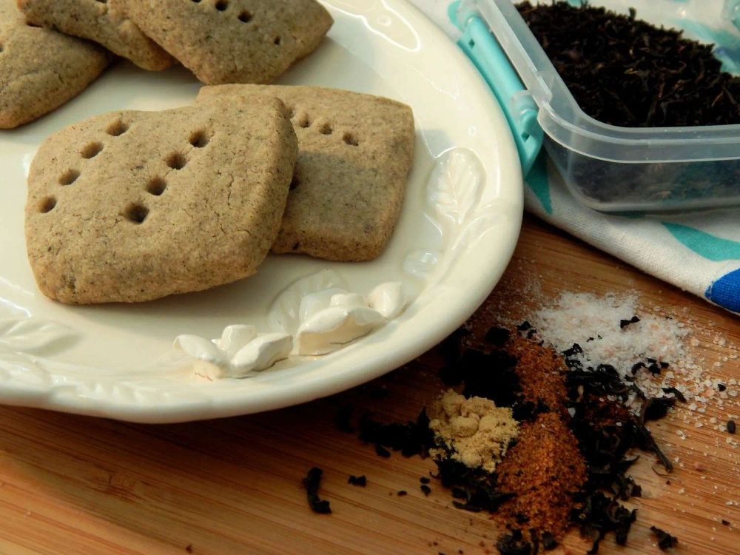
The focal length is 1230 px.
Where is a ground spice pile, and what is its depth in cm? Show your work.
Position in the image: (471, 430)
Opposite edges: (429, 414), (508, 444)
Size in the image = √((508 − 429)² + (444 − 414)²) = 85 px
True size ≈ 1.9 cm
Distance from the camera = focal length × true size / size in the image = 1230 × 1.9 / 85 = 27.5 cm
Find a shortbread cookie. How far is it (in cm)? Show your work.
Position in the image: (159, 200)
Opposite edges: (28, 245), (297, 149)
Size in the image = √((297 − 28)² + (245 − 149)²) = 286 px
True size ≈ 6.7 cm
Distance from the camera = focal length × true size / size in the image = 1230 × 6.7 / 286 = 28.8 cm
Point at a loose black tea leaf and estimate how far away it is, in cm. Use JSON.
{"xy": [314, 491], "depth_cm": 27.3}
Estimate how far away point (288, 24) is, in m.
0.35
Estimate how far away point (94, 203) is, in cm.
29.0
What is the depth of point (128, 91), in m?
0.35
